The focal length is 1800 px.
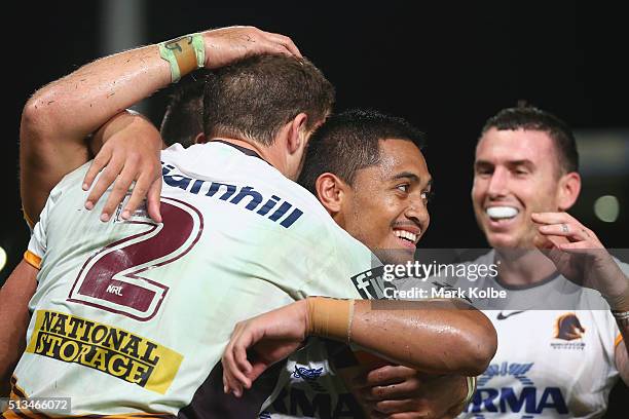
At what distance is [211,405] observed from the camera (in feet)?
17.0

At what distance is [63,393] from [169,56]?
1.58 meters

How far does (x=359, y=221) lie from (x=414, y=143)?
16.9 inches

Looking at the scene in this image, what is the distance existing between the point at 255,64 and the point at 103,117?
716mm

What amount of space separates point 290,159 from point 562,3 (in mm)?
7277

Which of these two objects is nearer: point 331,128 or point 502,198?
point 331,128

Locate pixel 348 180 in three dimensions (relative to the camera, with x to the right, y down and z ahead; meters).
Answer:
(0.13, -0.11, 6.91)

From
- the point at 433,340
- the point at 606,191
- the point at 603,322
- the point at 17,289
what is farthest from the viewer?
the point at 606,191

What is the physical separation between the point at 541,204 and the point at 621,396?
1.20 meters

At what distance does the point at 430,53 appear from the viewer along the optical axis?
43.7 ft

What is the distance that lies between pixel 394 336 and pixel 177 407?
0.67 m

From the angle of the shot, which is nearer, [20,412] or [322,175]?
[20,412]

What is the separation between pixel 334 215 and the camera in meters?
6.93

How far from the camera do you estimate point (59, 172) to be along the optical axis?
611 cm

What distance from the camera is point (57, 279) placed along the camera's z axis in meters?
5.42

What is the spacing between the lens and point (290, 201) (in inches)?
219

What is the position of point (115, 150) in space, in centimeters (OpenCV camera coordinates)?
(-64, -19, 576)

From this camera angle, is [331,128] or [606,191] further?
[606,191]

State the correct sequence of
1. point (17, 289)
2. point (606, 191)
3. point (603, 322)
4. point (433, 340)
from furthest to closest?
point (606, 191) → point (603, 322) → point (17, 289) → point (433, 340)

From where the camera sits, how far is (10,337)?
6.25 metres

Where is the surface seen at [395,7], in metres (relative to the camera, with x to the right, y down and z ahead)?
(0.59, -1.49, 13.23)

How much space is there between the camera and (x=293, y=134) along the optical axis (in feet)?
20.7

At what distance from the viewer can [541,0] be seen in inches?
519
